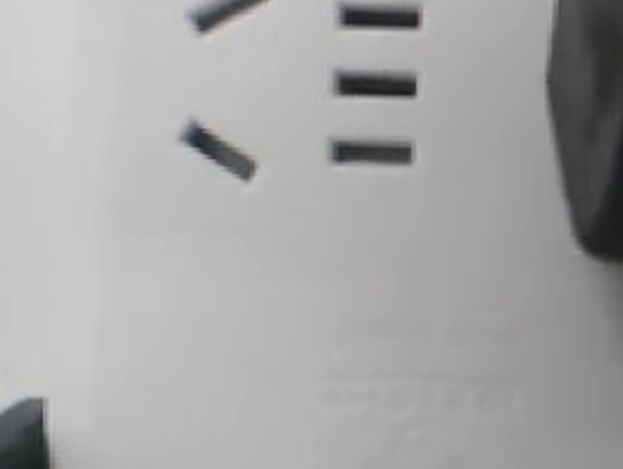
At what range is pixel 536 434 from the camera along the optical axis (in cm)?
9.9

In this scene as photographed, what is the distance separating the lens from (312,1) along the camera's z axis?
0.108m

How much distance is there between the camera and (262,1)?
10.9 centimetres

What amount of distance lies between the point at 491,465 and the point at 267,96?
3.9 cm

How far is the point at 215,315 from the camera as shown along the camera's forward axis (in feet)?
0.348

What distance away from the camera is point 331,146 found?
10.6 centimetres

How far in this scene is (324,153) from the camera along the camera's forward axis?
10.6 centimetres

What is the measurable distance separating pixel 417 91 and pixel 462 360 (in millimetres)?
25

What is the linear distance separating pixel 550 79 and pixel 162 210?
0.037 metres

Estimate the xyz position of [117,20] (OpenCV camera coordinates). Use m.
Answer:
(-0.018, -0.020, 0.112)

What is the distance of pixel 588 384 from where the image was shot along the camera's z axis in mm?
99

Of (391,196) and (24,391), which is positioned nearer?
(391,196)

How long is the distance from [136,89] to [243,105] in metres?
0.010

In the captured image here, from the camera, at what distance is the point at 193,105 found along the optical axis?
0.109 m

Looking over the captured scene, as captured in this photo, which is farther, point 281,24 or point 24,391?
point 24,391

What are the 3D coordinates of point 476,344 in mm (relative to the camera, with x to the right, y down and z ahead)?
(14, 10, 101)

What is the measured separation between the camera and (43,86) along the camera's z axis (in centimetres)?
14.0

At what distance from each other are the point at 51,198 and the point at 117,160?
0.031m

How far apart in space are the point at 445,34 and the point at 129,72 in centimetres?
3.0

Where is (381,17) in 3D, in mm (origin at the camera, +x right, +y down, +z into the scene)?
(6, -20, 106)
